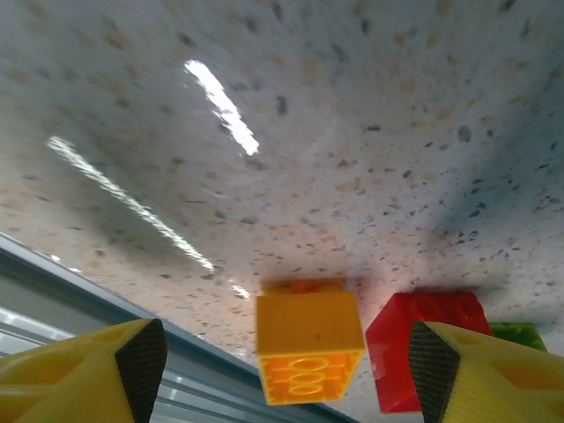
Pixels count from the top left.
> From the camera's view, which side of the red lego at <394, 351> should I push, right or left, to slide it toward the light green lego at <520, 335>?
Left.
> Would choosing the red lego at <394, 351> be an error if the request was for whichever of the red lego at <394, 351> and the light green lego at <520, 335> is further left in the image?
No.
